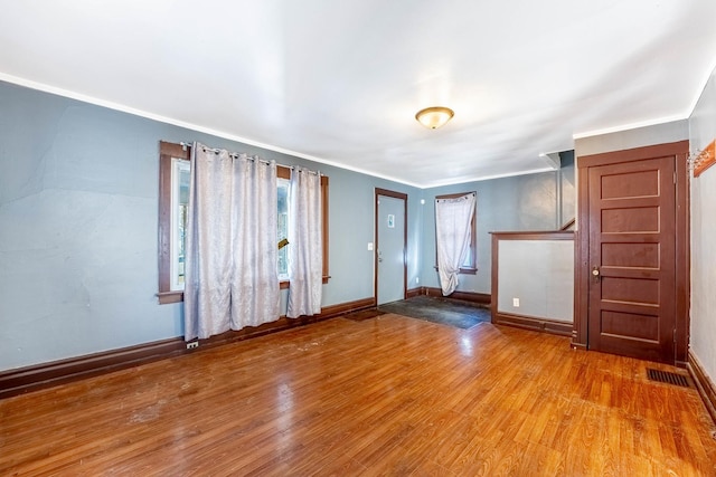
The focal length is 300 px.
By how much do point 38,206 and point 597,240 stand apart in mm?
5449

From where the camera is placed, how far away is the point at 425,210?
689 centimetres

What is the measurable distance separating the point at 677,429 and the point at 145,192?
4735mm

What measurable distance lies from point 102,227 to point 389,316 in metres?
3.87

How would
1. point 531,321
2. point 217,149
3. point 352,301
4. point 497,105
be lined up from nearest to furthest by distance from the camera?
point 497,105 < point 217,149 < point 531,321 < point 352,301

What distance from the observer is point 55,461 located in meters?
1.71

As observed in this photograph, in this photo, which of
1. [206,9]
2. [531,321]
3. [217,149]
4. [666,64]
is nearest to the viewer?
[206,9]

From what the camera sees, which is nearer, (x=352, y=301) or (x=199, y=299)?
(x=199, y=299)

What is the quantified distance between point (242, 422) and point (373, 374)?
1.20 metres

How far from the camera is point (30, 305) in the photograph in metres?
2.53

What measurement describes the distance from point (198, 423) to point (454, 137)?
3.75m

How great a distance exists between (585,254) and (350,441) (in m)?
3.27

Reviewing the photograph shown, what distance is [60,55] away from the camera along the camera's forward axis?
213cm

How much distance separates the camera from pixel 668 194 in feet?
10.1

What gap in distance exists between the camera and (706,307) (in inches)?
95.3

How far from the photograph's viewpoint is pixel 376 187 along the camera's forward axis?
573 centimetres

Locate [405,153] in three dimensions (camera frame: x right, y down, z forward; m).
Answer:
(0.69, -1.24, 4.43)

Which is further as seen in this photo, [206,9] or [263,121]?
[263,121]

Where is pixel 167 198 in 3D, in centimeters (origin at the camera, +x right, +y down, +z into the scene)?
(-203, -43, 324)

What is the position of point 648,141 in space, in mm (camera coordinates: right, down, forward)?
(3027, -1015, 3176)

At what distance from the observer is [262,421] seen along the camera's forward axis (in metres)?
2.09

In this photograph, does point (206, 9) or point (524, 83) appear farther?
point (524, 83)

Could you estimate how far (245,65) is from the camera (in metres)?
2.21
